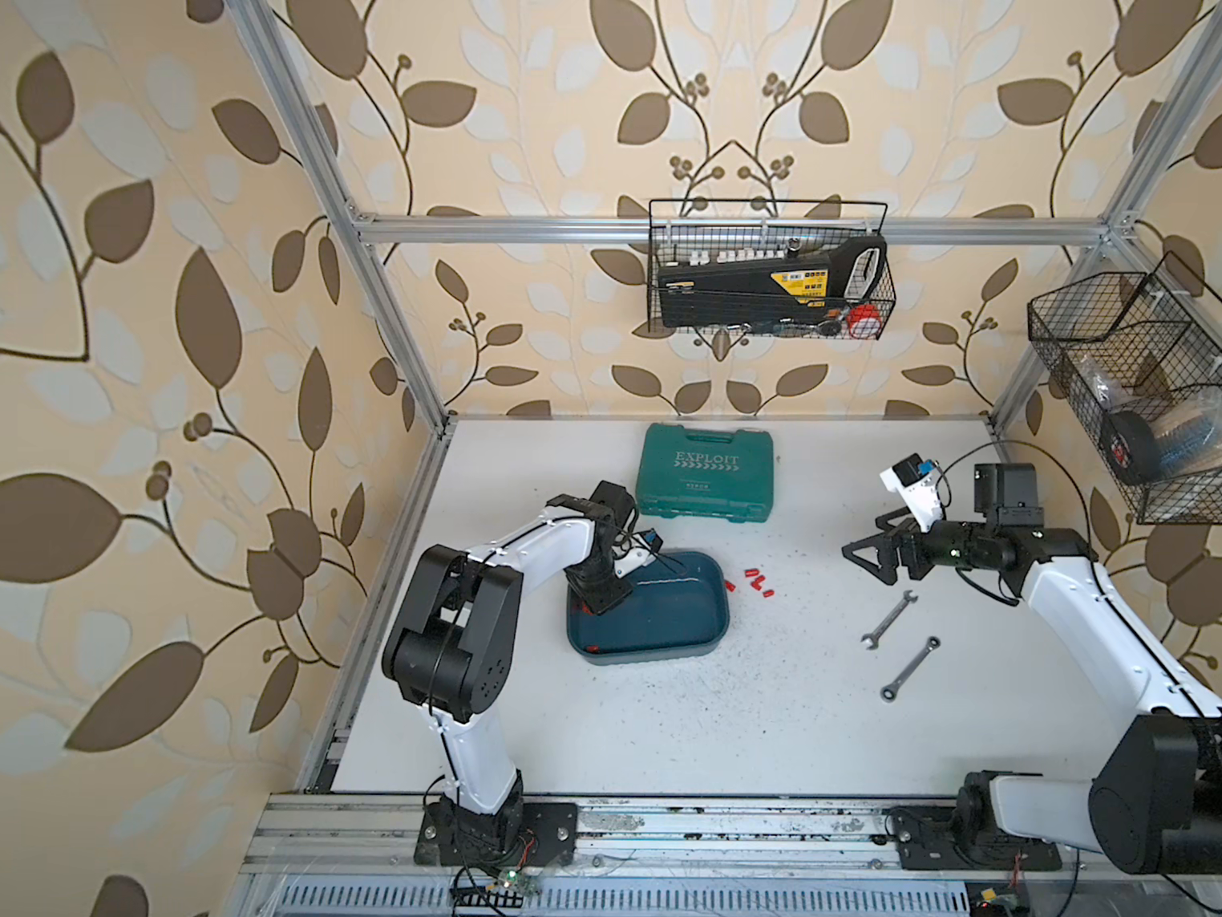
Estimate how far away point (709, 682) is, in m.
0.885
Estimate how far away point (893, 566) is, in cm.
72.0
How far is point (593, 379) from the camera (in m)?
1.196
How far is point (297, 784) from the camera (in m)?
0.844
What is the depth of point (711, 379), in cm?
119.4
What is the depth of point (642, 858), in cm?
73.9
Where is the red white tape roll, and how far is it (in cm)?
(863, 320), 87.5 cm
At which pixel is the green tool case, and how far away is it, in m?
(682, 473), 1.081 m
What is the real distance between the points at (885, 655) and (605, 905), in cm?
51.3
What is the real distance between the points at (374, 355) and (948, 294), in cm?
102.6
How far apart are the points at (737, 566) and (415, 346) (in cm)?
73.6
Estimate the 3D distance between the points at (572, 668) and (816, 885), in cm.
42.7
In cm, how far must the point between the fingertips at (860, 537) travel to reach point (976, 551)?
16.4
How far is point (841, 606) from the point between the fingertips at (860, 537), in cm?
19.5
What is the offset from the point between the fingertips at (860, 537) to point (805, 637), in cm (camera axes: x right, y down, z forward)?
-5.3, 17.1, 11.5
